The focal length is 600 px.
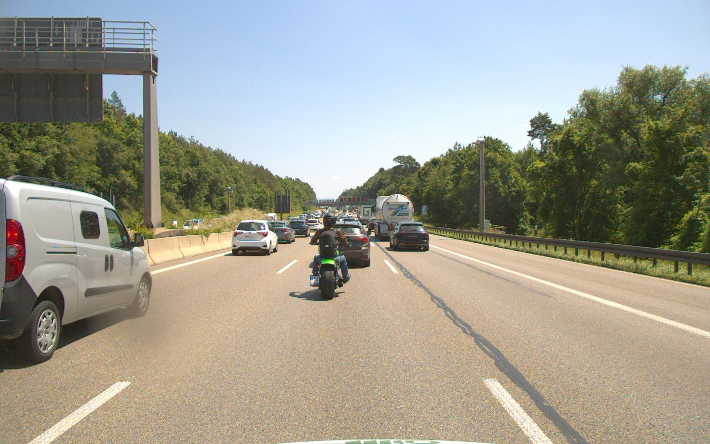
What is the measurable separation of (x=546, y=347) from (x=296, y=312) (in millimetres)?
4277

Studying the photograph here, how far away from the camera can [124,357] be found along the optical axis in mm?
6675

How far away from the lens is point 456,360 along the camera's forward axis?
658 cm

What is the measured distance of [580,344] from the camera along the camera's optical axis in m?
7.54

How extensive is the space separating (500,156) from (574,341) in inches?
2892

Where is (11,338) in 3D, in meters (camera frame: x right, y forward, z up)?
(-3.35, 5.73, -1.10)

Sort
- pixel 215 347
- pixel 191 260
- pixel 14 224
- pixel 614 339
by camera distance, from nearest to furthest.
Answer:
pixel 14 224, pixel 215 347, pixel 614 339, pixel 191 260

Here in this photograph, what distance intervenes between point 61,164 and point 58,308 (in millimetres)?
73434

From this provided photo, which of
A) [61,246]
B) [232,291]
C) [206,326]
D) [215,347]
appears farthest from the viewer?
[232,291]

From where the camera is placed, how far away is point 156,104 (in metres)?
23.5

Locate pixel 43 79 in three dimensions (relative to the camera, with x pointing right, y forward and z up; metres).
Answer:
(-12.77, 24.05, 5.32)

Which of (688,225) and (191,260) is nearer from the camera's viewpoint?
(191,260)

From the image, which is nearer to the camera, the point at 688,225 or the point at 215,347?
the point at 215,347

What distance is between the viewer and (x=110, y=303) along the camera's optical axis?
812cm

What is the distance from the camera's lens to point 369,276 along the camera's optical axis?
16.7 meters

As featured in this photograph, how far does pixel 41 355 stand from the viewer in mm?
6471

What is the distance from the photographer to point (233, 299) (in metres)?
11.6

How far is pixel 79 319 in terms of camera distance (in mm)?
7347

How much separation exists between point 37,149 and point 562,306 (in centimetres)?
6651

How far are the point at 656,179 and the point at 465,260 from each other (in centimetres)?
2118

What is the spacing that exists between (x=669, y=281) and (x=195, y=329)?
12831mm

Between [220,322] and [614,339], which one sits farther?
[220,322]

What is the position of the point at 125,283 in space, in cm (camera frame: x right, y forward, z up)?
(-339, 860, -89)
